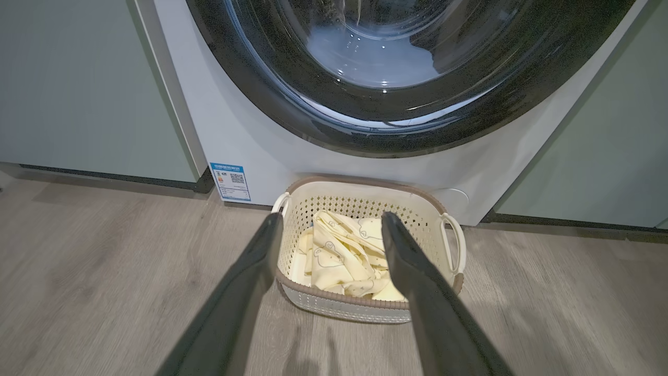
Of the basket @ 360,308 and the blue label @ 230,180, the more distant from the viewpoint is the blue label.
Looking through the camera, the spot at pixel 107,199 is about 64.4 cm away.
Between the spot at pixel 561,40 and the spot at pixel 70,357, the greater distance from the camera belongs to the spot at pixel 70,357.
